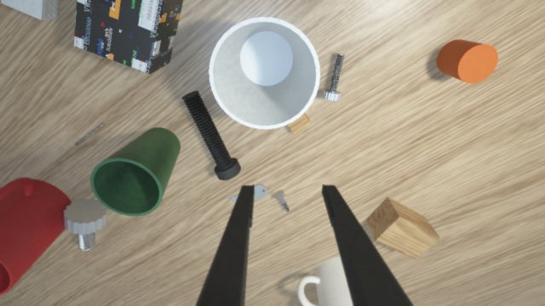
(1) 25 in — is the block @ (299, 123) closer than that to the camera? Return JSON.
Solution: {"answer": true}
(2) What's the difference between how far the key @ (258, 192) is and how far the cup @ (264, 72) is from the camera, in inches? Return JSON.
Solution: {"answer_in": 2.9}
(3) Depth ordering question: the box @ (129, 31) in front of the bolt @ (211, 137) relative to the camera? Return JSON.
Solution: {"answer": true}
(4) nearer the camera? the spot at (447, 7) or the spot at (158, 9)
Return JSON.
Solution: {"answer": "spot at (158, 9)"}
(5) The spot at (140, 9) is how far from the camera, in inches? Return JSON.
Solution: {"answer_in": 9.1}
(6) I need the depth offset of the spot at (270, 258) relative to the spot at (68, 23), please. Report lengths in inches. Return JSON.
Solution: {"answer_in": 6.2}
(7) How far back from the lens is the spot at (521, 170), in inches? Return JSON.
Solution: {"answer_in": 14.5}
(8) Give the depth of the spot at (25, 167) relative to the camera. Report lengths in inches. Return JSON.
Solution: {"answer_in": 14.5}
